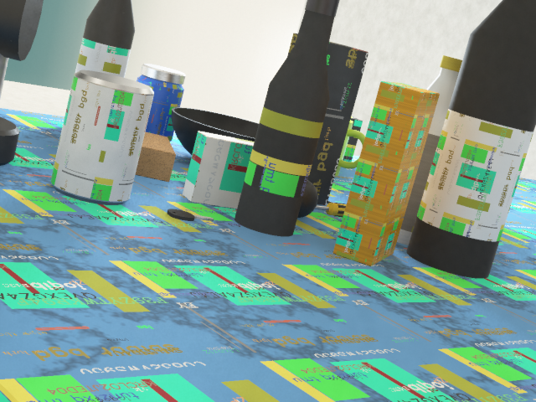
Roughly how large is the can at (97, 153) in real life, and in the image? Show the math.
Actual size ≈ 12.1 cm
Edge pixels: (86, 201), (116, 75)
Size in pixels = √((116 − 86)² + (201 − 75)²) = 130 px
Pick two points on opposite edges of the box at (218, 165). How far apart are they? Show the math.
Actual size ≈ 7.1 cm
Edge pixels: (209, 204), (225, 137)
Size in pixels = √((225 − 209)² + (204 − 137)²) = 69 px
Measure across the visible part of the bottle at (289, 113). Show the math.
Actual size ≈ 5.9 cm
Edge pixels: (263, 106), (323, 122)
Size in pixels = √((323 − 263)² + (122 − 106)²) = 62 px
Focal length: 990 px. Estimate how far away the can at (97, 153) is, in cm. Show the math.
Depth = focal length × actual size ÷ size in pixels = 990 × 12.1 ÷ 130 = 92.1 cm
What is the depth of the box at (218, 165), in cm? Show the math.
Depth = focal length × actual size ÷ size in pixels = 990 × 7.1 ÷ 69 = 101.9 cm
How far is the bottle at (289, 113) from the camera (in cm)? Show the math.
Depth = focal length × actual size ÷ size in pixels = 990 × 5.9 ÷ 62 = 94.2 cm
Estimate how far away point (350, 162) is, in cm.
142.3
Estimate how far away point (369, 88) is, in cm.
551.6
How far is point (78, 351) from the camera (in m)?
0.550
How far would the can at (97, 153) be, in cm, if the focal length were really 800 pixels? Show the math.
Depth = focal length × actual size ÷ size in pixels = 800 × 12.1 ÷ 130 = 74.5 cm
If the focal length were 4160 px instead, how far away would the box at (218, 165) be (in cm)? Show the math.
Depth = focal length × actual size ÷ size in pixels = 4160 × 7.1 ÷ 69 = 428.1 cm
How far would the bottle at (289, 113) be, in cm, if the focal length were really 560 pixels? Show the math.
Depth = focal length × actual size ÷ size in pixels = 560 × 5.9 ÷ 62 = 53.3 cm
